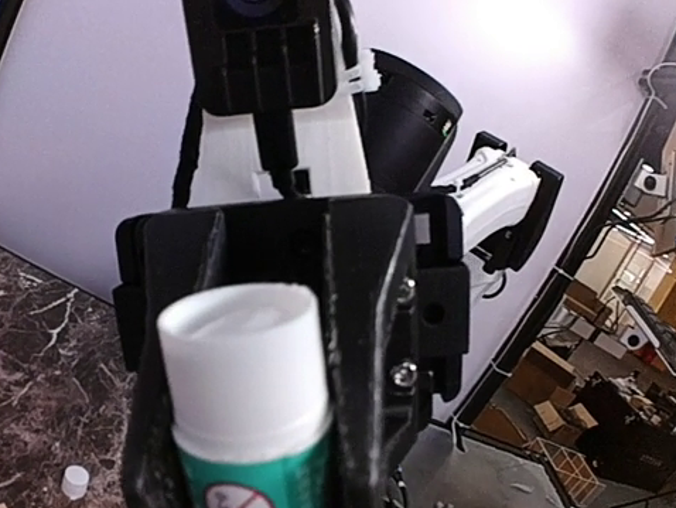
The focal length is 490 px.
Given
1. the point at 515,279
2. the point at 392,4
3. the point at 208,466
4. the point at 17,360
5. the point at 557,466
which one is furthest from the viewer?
the point at 557,466

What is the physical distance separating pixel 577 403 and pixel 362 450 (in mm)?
3953

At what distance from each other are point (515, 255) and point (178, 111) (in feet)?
1.67

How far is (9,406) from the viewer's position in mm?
404

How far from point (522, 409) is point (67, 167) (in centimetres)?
344.3

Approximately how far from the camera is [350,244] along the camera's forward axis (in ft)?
0.33

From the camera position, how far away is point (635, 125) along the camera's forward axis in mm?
702

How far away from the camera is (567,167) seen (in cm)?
72.2

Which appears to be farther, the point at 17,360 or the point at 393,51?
the point at 393,51

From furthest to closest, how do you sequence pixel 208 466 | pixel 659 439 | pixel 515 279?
pixel 659 439, pixel 515 279, pixel 208 466

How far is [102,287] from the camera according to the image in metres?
0.75

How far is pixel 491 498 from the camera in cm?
69.9

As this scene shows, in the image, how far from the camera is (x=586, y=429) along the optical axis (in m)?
3.01

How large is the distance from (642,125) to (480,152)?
47.9 centimetres

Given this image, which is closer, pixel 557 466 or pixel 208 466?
pixel 208 466

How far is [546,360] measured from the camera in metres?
3.50

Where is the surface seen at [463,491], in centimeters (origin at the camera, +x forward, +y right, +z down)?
(68.7, 20.2, 37.1)

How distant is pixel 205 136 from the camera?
141mm

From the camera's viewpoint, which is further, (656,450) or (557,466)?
(656,450)

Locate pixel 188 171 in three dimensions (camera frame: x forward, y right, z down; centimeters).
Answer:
(14.7, -4.7, -2.6)

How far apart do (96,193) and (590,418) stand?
3559mm

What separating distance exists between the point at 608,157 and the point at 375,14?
443mm

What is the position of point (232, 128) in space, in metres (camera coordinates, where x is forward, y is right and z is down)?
(0.141, -0.032, -0.038)
